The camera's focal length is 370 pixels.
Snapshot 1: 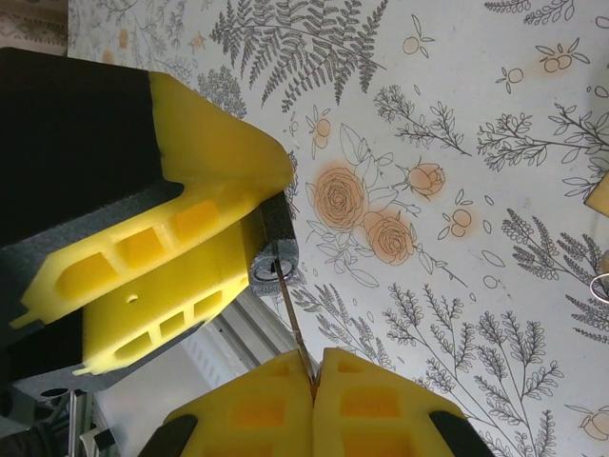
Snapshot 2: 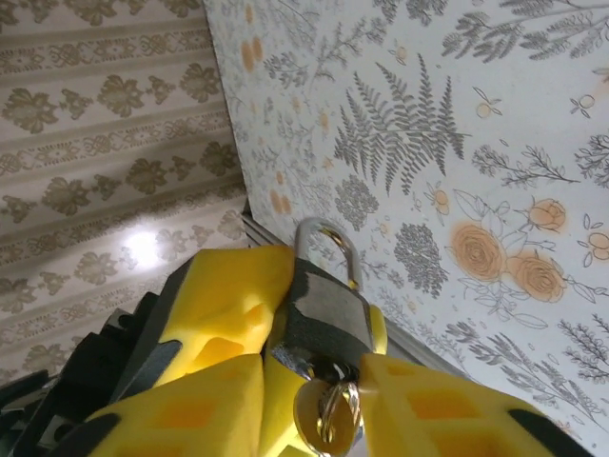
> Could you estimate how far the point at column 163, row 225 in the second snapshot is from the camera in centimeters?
71.5 centimetres
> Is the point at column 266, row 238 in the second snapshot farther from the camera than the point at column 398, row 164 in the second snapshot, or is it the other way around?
the point at column 266, row 238 in the second snapshot
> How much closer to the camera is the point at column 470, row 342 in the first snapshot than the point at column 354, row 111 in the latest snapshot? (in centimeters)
13.0 centimetres
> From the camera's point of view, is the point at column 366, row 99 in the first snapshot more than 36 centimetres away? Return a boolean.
false
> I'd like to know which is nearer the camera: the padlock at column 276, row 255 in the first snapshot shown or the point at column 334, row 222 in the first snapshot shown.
the padlock at column 276, row 255 in the first snapshot shown
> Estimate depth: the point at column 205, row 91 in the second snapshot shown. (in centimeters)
68.3 centimetres
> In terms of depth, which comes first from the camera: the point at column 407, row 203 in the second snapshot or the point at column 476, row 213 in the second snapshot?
the point at column 476, row 213 in the second snapshot
